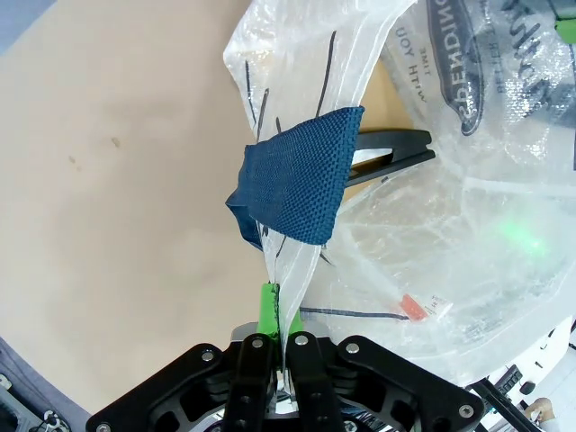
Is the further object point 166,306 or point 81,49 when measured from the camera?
point 166,306

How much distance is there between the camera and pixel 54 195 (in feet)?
1.039

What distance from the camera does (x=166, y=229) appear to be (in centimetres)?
36.2

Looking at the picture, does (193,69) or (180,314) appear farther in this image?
(180,314)

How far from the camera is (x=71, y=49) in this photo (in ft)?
0.879

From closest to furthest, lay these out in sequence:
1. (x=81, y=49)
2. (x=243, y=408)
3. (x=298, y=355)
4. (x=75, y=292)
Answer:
(x=243, y=408)
(x=298, y=355)
(x=81, y=49)
(x=75, y=292)

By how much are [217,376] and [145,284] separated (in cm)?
32.7

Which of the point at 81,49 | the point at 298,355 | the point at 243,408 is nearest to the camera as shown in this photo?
the point at 243,408

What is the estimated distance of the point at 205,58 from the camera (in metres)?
0.309

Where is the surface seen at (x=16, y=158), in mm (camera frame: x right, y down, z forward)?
(-324, -74, 289)

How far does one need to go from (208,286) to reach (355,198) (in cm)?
21.1

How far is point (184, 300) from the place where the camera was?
1.303ft

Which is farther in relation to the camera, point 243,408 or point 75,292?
point 75,292

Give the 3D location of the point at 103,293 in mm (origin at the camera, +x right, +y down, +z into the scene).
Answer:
(-239, 95, 369)

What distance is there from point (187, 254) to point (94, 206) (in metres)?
0.126

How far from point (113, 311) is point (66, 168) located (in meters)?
0.195

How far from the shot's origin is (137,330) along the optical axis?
1.302 feet

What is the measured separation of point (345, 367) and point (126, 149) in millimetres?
323

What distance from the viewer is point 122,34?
278 mm

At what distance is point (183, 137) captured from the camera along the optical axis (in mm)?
333

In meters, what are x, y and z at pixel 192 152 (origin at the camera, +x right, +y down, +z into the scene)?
(-0.104, -0.074, 0.341)

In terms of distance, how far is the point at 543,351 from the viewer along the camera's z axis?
0.777 m

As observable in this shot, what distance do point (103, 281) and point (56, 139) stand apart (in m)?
0.184
